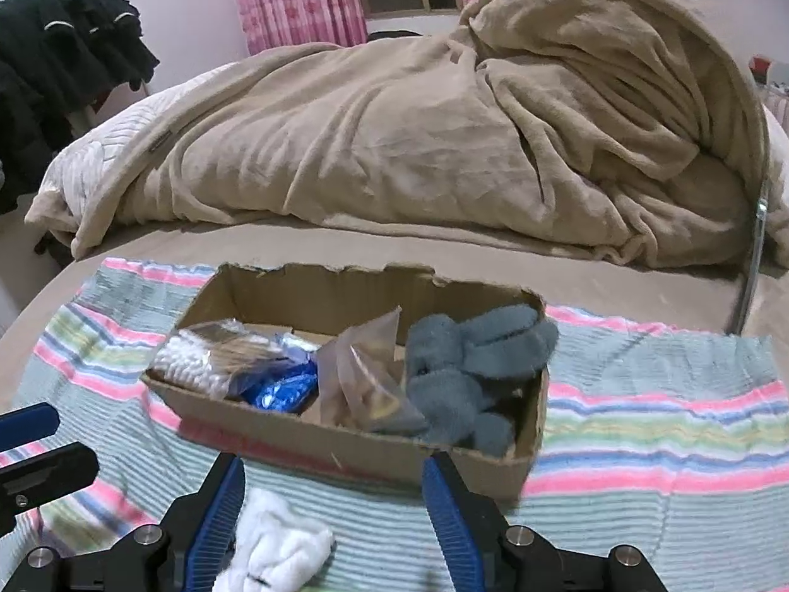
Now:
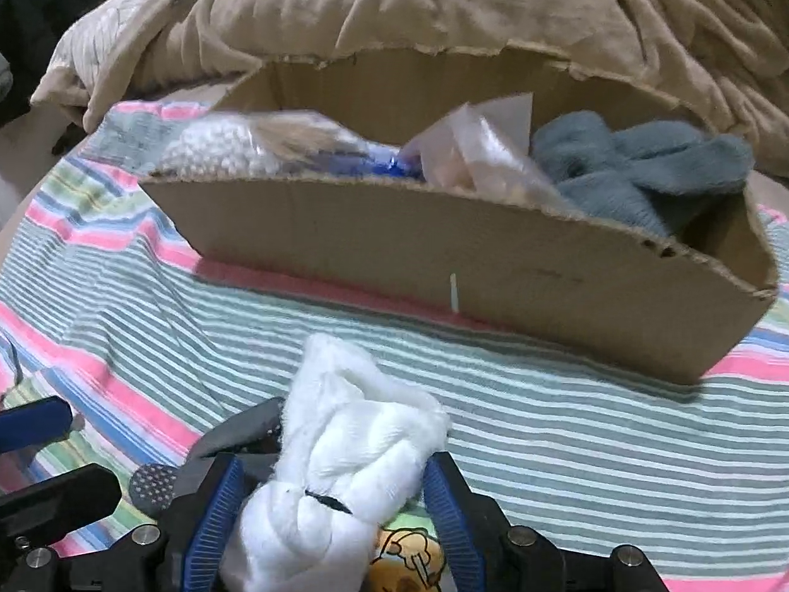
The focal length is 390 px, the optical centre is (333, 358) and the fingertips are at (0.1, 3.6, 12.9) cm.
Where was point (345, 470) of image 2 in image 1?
[268, 565]
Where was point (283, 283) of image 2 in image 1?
[235, 445]
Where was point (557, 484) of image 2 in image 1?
[397, 571]
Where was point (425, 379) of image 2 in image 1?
[319, 511]
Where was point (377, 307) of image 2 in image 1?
[293, 464]
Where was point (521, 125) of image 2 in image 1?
[388, 338]
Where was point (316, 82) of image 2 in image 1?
[258, 284]
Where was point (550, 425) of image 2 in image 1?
[396, 537]
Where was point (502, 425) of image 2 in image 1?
[366, 537]
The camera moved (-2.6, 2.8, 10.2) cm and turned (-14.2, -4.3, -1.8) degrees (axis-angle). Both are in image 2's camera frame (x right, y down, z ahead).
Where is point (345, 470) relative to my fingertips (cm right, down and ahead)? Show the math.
Match in image 1: (268, 565)
Lens distortion: too large to triangulate
Estimated depth ≈ 10.4 cm
Right of the camera = (x - centre x) × depth / focal length = (345 - 333) × 10.4 / 390 = 0.3 cm
Down from the camera = (y - centre y) × depth / focal length = (470 - 358) × 10.4 / 390 = 3.0 cm
From the fingertips = (right, down, depth) - fingertips = (0.3, 3.0, 10.4) - (0.1, 3.6, 12.9) = (0.2, -0.6, -2.5) cm
Between the fingers? maybe
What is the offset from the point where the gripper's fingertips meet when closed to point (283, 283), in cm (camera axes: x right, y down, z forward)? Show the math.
Match in image 1: (235, 445)
Lens distortion: too large to triangulate
Estimated depth ≈ 18.1 cm
Right of the camera = (x - centre x) × depth / focal length = (283 - 333) × 18.1 / 390 = -2.3 cm
Down from the camera = (y - centre y) × depth / focal length = (283 - 358) × 18.1 / 390 = -3.5 cm
From the fingertips = (right, down, depth) - fingertips = (-2.3, -3.5, 18.1) - (0.1, 3.6, 12.9) = (-2.4, -7.1, 5.2) cm
Between the fingers? no
